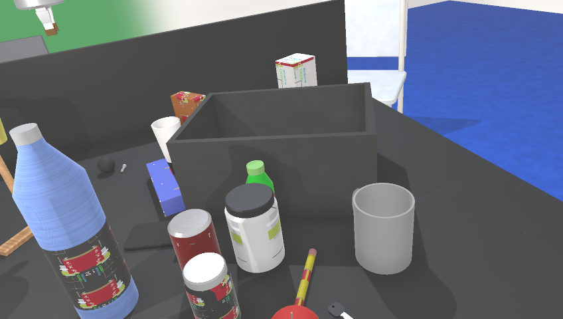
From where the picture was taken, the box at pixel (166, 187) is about 83.7 cm away.
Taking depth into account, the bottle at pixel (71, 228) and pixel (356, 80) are 170.1 cm apart.
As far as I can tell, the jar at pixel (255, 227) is 58.5 cm from the camera.
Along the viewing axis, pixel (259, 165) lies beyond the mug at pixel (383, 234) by 9.3 cm.
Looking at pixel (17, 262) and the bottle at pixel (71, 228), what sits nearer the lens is the bottle at pixel (71, 228).
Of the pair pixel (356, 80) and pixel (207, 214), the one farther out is pixel (356, 80).
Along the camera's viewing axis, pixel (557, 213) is 67.2 cm out.
